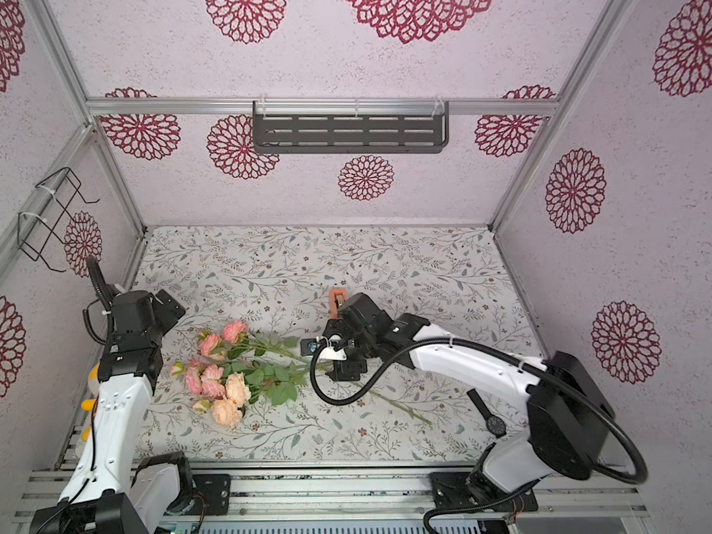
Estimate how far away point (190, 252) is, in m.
1.180
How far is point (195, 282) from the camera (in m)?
1.100
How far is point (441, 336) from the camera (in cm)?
57.4
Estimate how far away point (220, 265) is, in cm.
114.1
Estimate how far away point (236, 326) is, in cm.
93.6
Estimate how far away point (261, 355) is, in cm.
94.8
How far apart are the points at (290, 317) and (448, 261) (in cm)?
52.3
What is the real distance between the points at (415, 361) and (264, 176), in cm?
75.0
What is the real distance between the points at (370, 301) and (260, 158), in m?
0.596
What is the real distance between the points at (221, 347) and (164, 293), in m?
0.228
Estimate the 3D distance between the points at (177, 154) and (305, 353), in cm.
69.7
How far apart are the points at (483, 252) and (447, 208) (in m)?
0.181
